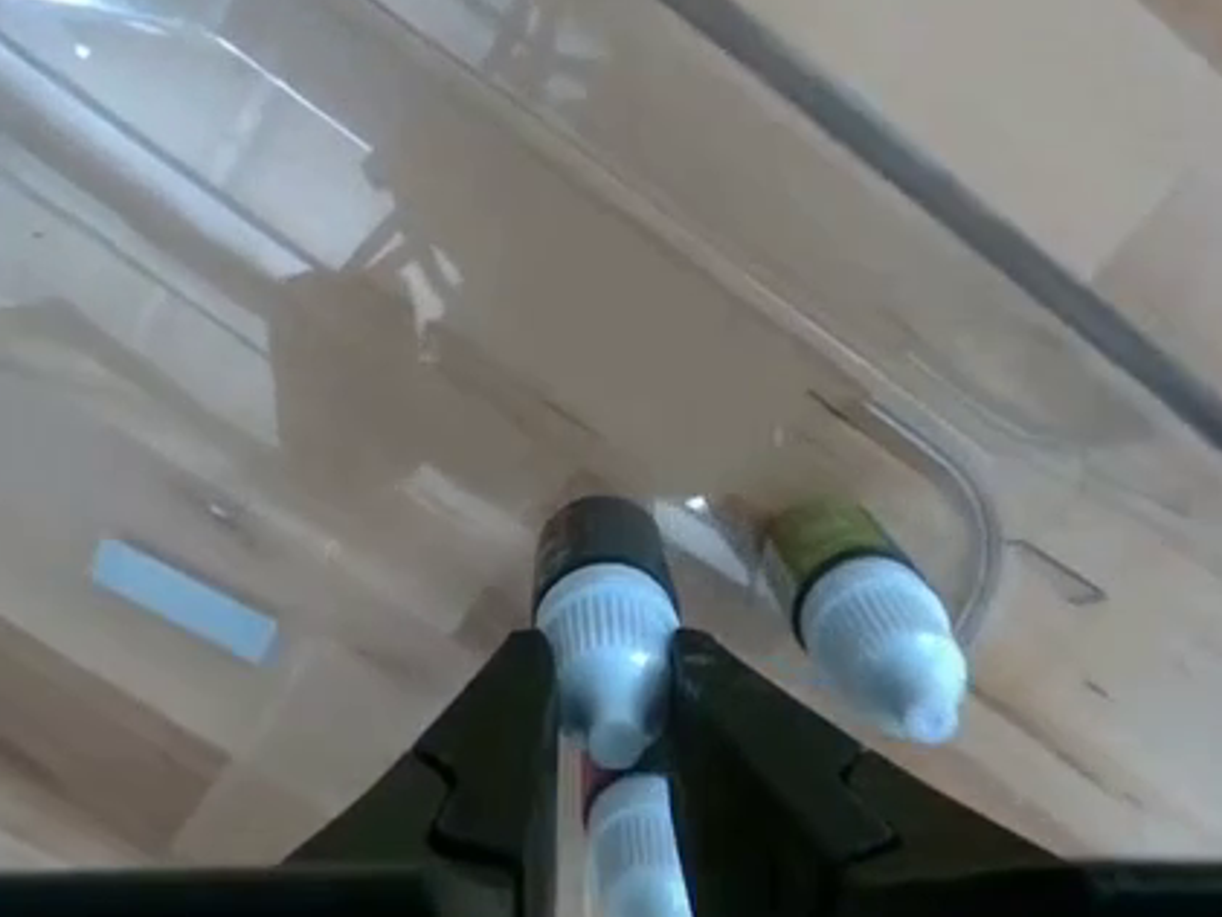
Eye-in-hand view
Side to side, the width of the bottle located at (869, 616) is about 17 mm.
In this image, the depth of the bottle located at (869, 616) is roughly 118 mm.
